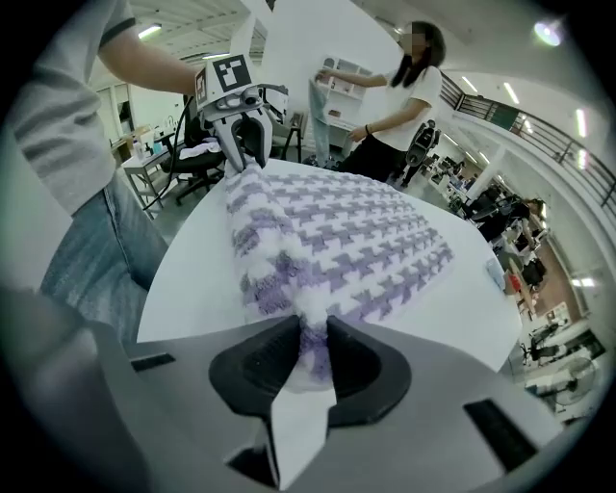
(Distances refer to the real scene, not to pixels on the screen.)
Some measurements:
The distance separating point column 220, row 234 and point column 402, row 300 is roughly 0.294 metres.
Of point column 233, row 180 and point column 356, row 179, the shallower in depth is point column 233, row 180.
Of point column 181, row 259 and point column 220, row 234, the one sitting further away is point column 220, row 234.
